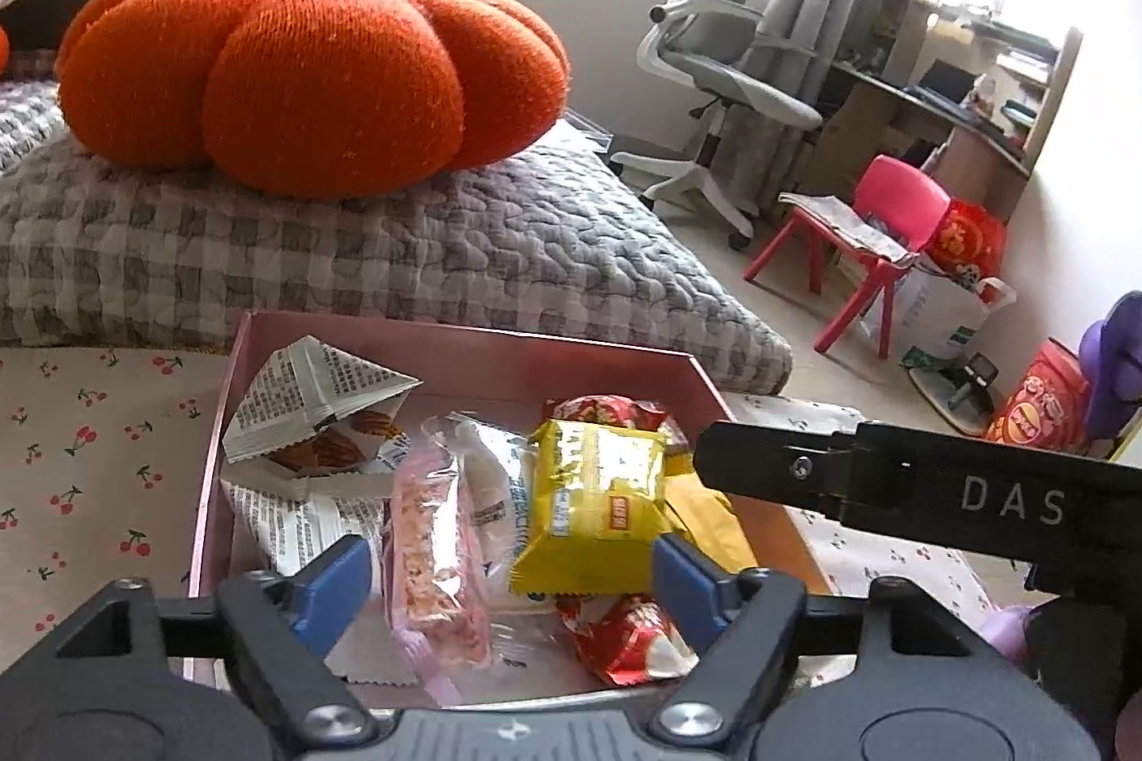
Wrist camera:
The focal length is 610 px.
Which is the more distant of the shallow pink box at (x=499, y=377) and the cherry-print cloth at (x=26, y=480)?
I'd go with the shallow pink box.
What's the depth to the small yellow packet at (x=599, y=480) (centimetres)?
24.0 centimetres, roughly.
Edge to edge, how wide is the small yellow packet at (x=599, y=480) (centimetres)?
roughly 5.5 centimetres
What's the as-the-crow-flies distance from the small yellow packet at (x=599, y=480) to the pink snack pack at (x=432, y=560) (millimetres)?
Roughly 80 millimetres in a straight line.
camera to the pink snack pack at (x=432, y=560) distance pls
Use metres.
The camera is 0.191 metres from the pink snack pack at (x=432, y=560).
